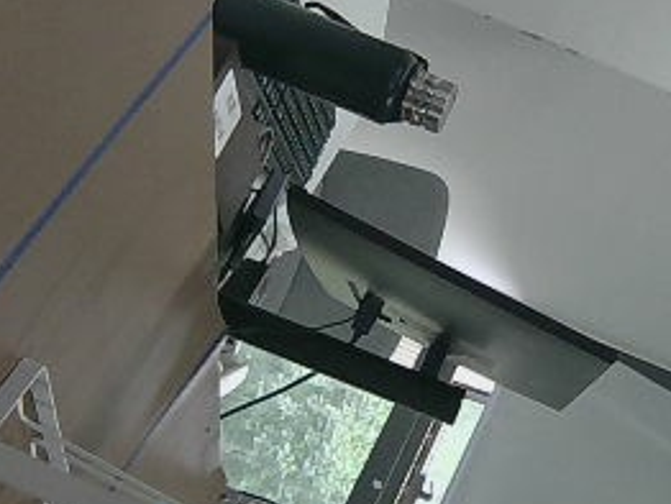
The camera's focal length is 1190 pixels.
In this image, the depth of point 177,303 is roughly 97.5cm.
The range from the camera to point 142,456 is 106.2cm.
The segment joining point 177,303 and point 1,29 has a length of 43.5cm.
